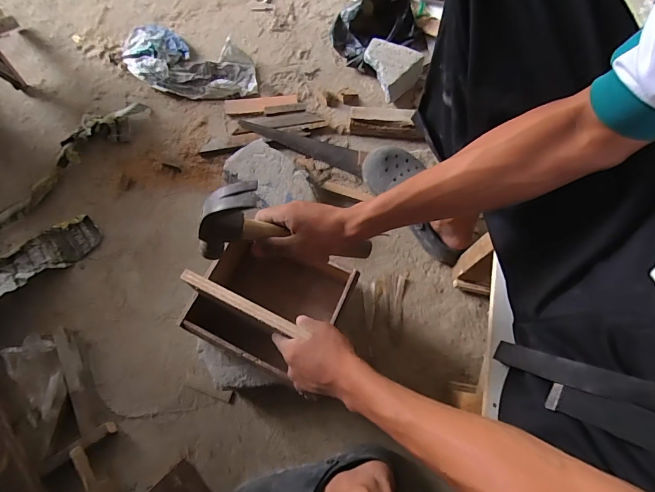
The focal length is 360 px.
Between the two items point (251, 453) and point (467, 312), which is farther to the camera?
point (467, 312)

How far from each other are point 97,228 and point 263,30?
65.7 centimetres

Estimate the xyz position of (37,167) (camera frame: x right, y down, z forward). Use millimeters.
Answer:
(-669, -181, 833)

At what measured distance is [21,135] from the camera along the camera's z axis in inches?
34.22

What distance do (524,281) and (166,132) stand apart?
0.828 meters

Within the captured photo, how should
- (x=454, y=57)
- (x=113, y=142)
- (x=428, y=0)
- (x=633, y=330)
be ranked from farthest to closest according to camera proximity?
1. (x=428, y=0)
2. (x=113, y=142)
3. (x=454, y=57)
4. (x=633, y=330)

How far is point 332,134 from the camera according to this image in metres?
0.849

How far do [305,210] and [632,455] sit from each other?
0.366 metres

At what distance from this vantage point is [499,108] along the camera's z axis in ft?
1.342

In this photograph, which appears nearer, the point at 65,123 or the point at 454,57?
the point at 454,57

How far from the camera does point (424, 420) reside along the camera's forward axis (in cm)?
32.8

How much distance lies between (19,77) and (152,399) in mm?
845

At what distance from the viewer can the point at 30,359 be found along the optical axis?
2.182ft

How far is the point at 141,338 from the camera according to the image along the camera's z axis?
707mm

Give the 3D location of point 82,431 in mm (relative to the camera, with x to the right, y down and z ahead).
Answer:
(-429, 324, 631)

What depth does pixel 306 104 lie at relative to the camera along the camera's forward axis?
869 mm

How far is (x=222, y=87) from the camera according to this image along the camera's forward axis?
87.8cm

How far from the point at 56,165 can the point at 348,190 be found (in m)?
0.679

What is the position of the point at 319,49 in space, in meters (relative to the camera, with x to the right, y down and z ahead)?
(-0.021, -0.516, 0.948)

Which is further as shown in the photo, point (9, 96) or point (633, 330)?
point (9, 96)

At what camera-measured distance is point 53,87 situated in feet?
3.041

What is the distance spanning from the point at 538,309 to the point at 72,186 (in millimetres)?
936

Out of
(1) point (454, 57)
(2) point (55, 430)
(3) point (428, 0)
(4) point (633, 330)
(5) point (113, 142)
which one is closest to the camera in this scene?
(4) point (633, 330)
